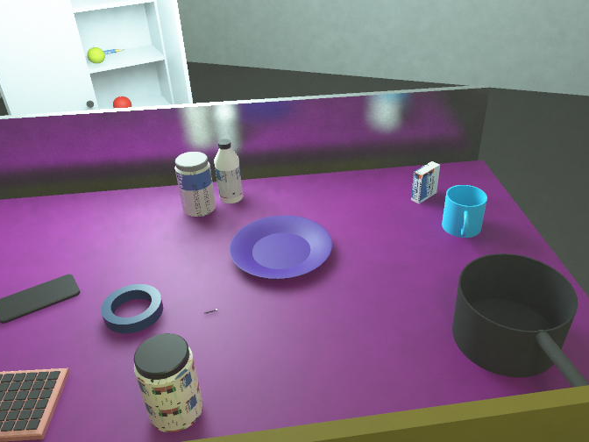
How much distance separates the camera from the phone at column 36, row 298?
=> 1.1 m
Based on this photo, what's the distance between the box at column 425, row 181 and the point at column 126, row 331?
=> 0.8 m
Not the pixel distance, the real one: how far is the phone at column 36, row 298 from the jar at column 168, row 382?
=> 0.5 m
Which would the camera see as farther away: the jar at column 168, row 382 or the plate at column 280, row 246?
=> the plate
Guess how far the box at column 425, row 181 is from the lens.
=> 1.3 m
